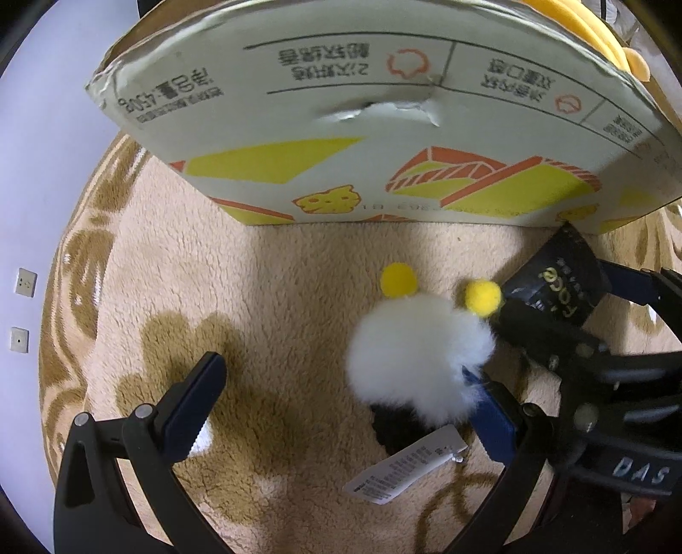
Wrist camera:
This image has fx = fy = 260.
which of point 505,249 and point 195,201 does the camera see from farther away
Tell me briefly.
Point 195,201 is farther.

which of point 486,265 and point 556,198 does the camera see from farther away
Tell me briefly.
Point 486,265 is farther.

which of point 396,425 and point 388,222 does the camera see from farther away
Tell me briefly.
Point 388,222 is farther.

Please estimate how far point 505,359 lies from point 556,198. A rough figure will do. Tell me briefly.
~0.08 m

